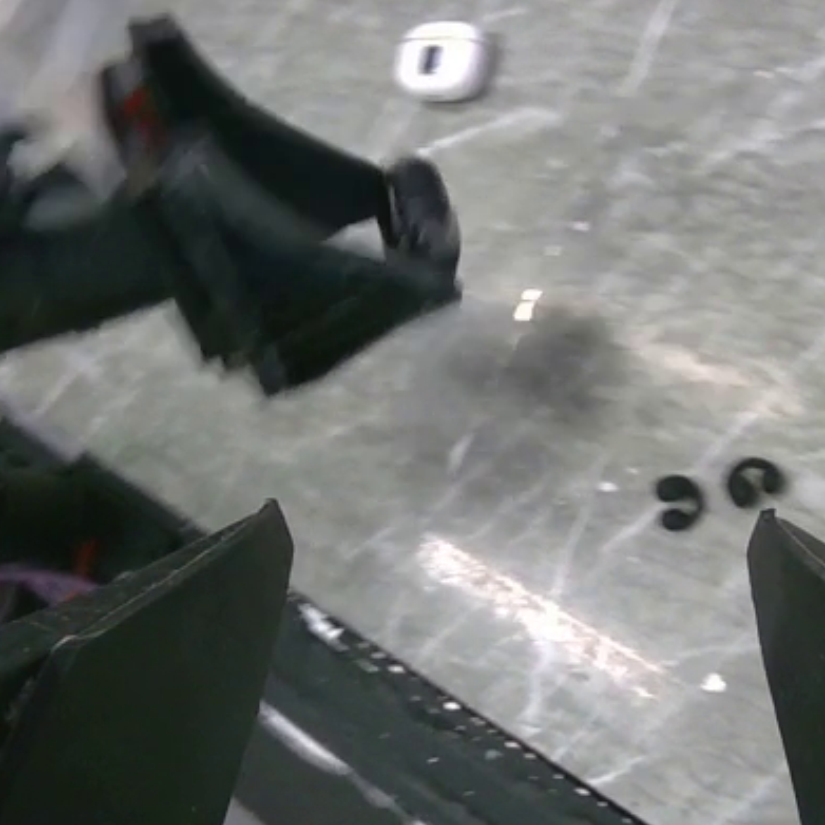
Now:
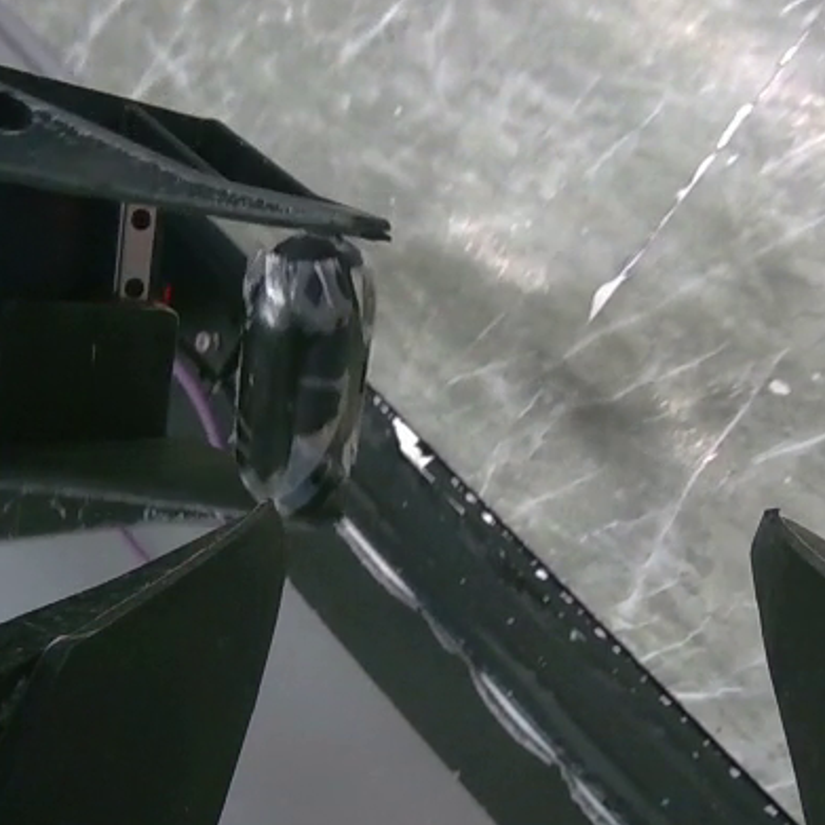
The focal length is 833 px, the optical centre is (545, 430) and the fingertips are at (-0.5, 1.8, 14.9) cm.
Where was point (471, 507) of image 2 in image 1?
[381, 663]
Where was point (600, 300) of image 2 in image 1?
[456, 458]
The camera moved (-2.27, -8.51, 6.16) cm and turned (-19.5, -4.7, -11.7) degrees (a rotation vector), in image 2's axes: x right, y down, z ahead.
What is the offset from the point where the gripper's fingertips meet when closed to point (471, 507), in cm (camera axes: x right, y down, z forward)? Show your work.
Same point in image 1: (381, 663)
Lens distortion: small
Without the rotation = (381, 663) rotated by (19.5, 4.7, 11.7) degrees = (441, 345)
Parallax in y = 345 - 507 = -162 px
Pixels from centre = 345 - 430 = -85 px
Depth = (focal length · move down - pixels from centre · move ahead) / parallax = (833 · (-8.51) - (-85) · 6.16) / (-162) = (-7088.83 - (-523.6)) / (-162) = -6565.23 / (-162) = 40.5 cm
Right of the camera = (x - centre x) · depth / focal length = (471 - 545) · 40.5 / 833 = -3.6 cm
Down from the camera = (y - centre y) · depth / focal length = (507 - 430) · 40.5 / 833 = 3.7 cm
Offset = (right, down, depth) - fingertips = (-3.6, 3.7, 40.5) - (-0.5, 1.8, 14.9) = (-3.1, 1.9, 25.6) cm
Would the fingertips close on that exact spot? no
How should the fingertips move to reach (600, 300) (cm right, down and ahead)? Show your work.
Same point in image 1: (456, 458)
Lens distortion: small
Without the rotation = (456, 458) rotated by (19.5, 4.7, 11.7) degrees = (548, 156)
Parallax in y = 156 - 300 = -144 px
Pixels from centre = 156 - 430 = -274 px
Depth = (focal length · move down - pixels from centre · move ahead) / parallax = (833 · (-8.51) - (-274) · 6.16) / (-144) = (-7088.83 - (-1687.84)) / (-144) = -5400.99 / (-144) = 37.5 cm
Right of the camera = (x - centre x) · depth / focal length = (600 - 545) · 37.5 / 833 = 2.5 cm
Down from the camera = (y - centre y) · depth / focal length = (300 - 430) · 37.5 / 833 = -5.9 cm
Offset = (right, down, depth) - fingertips = (2.5, -5.9, 37.5) - (-0.5, 1.8, 14.9) = (3.0, -7.7, 22.6) cm
Would the fingertips close on that exact spot? no
